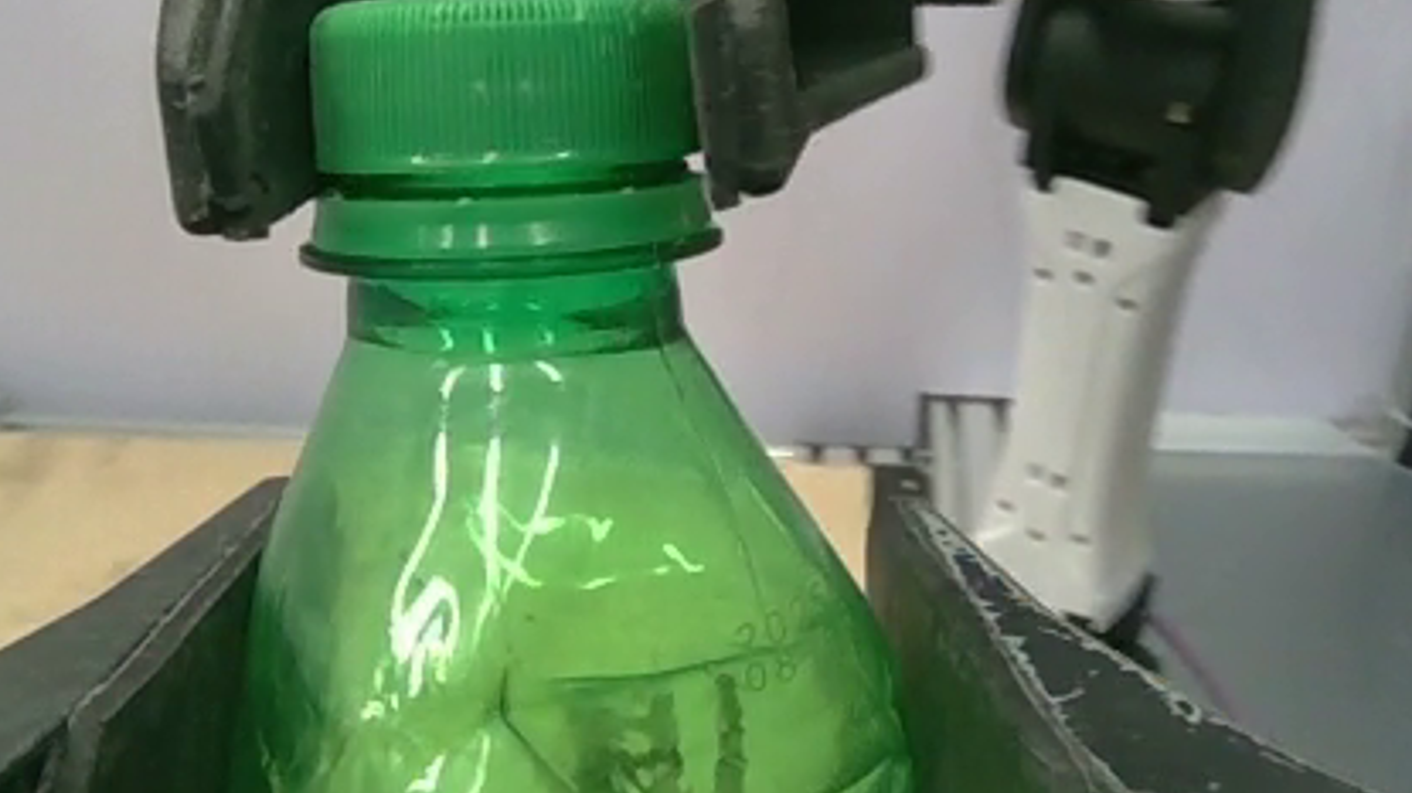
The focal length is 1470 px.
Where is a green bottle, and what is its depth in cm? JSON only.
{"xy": [569, 753], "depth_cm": 9.9}
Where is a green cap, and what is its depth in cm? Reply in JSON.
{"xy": [501, 90], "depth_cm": 10.3}
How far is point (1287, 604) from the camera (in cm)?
81.3
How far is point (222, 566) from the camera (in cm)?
11.5
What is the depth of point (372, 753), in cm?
9.8
